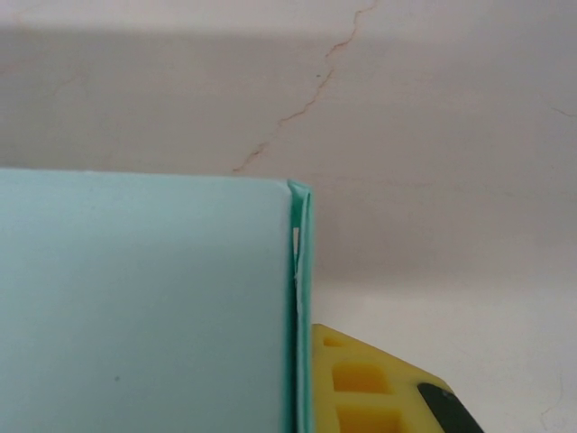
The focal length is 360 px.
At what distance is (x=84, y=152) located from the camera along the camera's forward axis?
15.3cm

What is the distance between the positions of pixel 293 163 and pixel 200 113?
0.046 meters

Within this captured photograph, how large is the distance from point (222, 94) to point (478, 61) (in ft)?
0.357

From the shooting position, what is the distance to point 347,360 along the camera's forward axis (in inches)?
2.80

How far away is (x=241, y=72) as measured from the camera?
0.497ft

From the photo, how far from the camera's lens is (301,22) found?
0.151 m

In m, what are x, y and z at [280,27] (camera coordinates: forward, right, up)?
(0.152, -0.003, 0.081)

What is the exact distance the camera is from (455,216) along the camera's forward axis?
0.476 feet

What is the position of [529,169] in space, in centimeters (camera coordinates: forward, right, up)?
(14.5, 10.0, 2.0)

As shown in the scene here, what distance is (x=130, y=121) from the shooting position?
0.501 feet

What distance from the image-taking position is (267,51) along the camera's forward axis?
0.151 meters

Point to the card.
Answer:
(144, 307)

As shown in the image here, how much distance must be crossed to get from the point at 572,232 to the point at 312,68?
127mm

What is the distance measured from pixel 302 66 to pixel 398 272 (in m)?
0.096

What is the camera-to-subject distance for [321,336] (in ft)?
0.272
